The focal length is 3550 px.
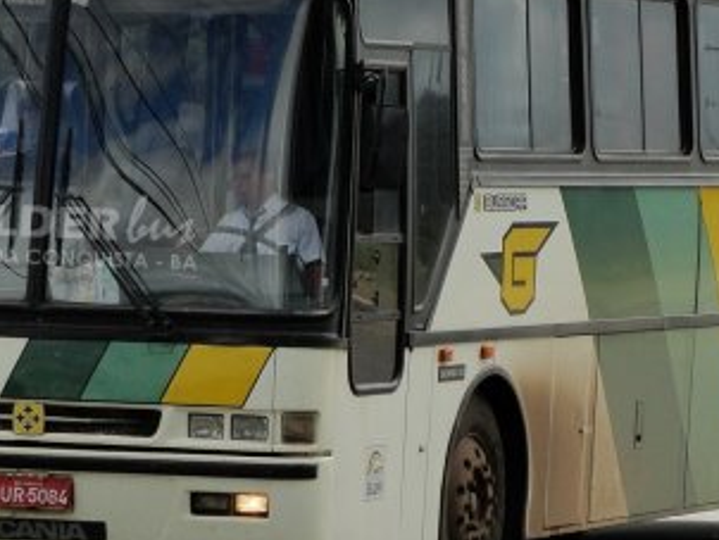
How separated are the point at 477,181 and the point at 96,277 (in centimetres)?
220

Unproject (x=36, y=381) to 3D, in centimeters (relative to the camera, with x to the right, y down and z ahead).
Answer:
(-132, 46, 1458)

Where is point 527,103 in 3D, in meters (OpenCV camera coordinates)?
(0.79, -0.78, 16.63)

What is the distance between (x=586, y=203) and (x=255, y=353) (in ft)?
10.3

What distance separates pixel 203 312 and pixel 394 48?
158cm

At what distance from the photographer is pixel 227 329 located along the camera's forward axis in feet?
47.4

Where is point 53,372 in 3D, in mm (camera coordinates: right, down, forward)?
(-1254, 419, 14557)

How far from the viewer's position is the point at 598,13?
57.1 feet

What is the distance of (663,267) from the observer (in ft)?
58.8

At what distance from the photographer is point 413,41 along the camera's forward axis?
15.5 metres

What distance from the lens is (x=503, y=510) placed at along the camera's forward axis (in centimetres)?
1636

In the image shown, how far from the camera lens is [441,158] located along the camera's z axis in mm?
15728

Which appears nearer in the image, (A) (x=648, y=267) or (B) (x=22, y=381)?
(B) (x=22, y=381)

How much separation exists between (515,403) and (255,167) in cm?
242

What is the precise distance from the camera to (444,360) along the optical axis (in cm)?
1563

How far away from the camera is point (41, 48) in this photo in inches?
586

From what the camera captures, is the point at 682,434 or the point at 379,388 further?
the point at 682,434

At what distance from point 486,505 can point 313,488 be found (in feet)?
6.35

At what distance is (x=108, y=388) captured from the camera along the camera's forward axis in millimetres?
14493

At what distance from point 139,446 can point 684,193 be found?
4640 mm

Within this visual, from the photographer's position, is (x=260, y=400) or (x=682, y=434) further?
(x=682, y=434)
